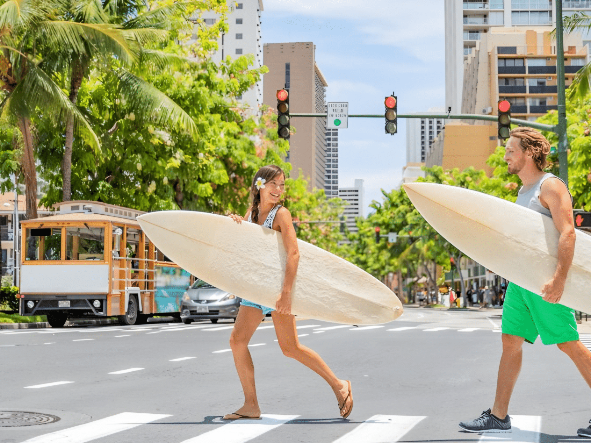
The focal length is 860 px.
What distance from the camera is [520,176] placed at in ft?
18.5

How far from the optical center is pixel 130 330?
1924 centimetres

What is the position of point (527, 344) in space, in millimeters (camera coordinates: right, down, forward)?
(3876, 2052, 14386)

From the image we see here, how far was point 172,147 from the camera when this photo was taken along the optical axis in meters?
28.1

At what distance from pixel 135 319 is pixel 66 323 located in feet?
8.33

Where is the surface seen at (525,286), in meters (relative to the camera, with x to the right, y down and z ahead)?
(1.40, 0.39, 5.23)

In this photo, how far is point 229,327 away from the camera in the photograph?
67.5ft

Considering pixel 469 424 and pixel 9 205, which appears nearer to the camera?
pixel 469 424

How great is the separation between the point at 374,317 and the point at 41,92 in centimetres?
1865

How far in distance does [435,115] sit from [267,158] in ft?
45.0

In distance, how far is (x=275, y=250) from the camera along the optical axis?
5.78m

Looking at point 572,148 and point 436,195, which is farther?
point 572,148

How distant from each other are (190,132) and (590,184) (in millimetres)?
14736

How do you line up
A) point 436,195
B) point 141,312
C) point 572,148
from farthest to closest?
point 572,148 → point 141,312 → point 436,195

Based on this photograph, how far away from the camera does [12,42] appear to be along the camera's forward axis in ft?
72.5

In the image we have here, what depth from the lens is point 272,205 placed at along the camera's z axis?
600 centimetres

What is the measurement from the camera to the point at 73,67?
1011 inches

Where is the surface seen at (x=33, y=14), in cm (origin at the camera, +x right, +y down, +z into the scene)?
(-646, -512, 2123)

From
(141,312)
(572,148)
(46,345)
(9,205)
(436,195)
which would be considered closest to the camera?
(436,195)

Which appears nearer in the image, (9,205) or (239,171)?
(239,171)

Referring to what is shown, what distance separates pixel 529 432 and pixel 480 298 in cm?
6839

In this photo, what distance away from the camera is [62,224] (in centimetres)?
2152

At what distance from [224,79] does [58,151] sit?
6.64 meters
